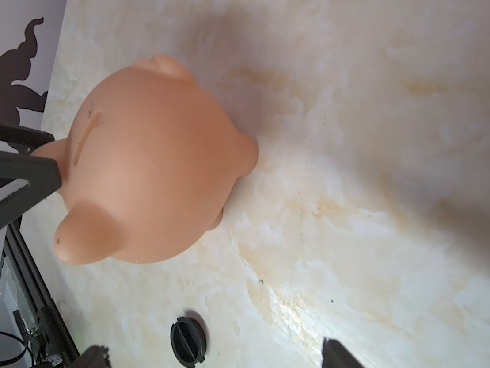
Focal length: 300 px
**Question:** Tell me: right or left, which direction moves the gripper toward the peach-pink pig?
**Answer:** left

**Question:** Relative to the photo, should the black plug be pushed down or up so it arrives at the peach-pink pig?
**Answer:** up

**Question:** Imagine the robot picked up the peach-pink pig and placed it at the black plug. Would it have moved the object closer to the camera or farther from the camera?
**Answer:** farther

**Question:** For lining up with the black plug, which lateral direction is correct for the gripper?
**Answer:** left

